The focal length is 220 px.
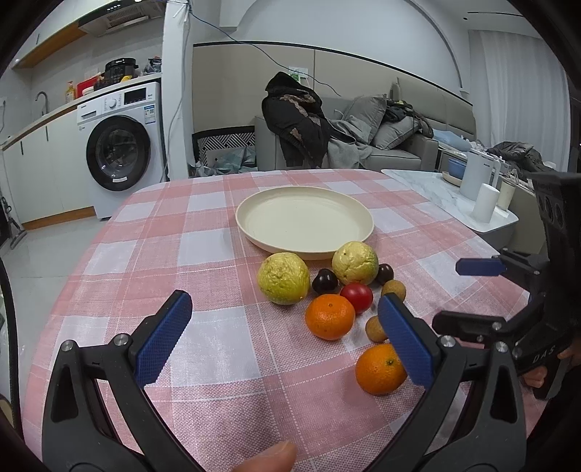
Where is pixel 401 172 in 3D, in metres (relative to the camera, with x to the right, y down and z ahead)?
(0.578, -0.271, 0.971)

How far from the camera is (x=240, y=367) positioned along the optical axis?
0.487 ft

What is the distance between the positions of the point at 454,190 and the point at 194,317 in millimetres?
1137

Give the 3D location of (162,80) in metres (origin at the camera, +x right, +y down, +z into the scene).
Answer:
(-0.710, -0.850, 0.943)

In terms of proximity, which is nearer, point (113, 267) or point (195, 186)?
point (113, 267)

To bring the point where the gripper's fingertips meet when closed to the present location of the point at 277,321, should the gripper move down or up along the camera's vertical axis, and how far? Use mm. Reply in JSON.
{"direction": "down", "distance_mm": 51}

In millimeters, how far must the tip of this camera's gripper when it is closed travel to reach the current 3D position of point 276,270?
58

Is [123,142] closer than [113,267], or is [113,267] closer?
[113,267]

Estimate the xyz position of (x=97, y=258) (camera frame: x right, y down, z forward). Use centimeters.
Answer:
(-27.5, 4.6, 24.1)

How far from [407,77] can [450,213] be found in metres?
2.06

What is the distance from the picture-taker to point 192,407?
0.366 feet

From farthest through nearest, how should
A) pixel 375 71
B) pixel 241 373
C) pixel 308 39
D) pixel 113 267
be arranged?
1. pixel 375 71
2. pixel 308 39
3. pixel 113 267
4. pixel 241 373

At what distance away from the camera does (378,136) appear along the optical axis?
1.47 metres

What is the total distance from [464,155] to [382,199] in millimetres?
1155

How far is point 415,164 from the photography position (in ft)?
4.64

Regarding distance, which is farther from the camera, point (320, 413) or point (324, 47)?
point (324, 47)

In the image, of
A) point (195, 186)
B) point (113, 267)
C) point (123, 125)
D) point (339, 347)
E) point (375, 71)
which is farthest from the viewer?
point (375, 71)

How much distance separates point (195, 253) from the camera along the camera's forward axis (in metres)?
0.27

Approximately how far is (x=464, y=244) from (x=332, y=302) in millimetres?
298

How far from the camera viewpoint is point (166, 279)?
0.23 meters

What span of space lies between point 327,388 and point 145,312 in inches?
7.23

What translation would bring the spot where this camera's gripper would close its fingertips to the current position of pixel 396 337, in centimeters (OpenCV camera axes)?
(5.2, 1.6, -4.6)

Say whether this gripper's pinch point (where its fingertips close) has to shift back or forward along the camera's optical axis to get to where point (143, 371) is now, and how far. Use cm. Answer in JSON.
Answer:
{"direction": "back", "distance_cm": 7.6}

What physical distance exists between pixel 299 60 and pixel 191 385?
2063mm

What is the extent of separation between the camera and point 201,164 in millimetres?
1362

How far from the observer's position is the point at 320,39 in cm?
143.0

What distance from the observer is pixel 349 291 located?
19.0 cm
